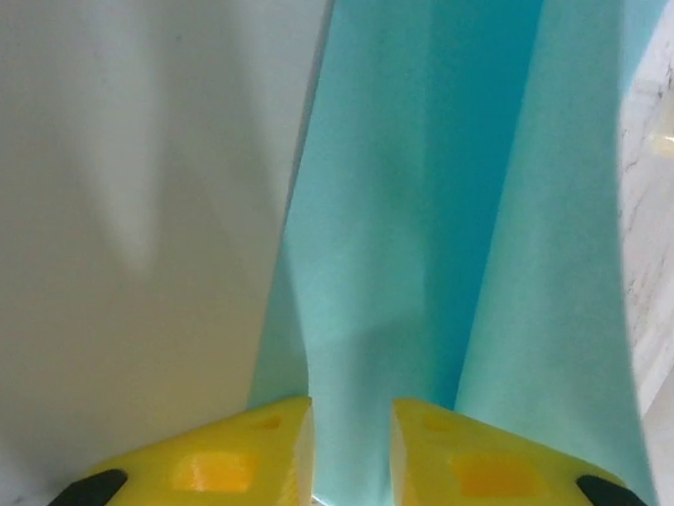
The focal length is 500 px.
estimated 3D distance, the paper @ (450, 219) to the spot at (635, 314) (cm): 24.2
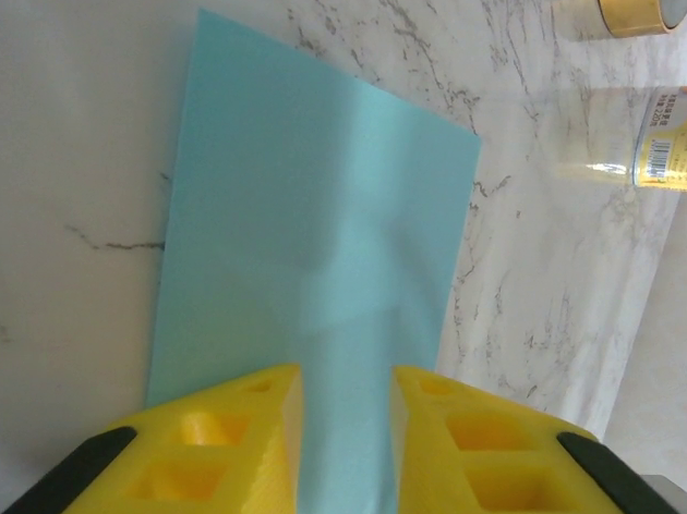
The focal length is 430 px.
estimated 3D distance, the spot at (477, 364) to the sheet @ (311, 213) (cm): 12.0
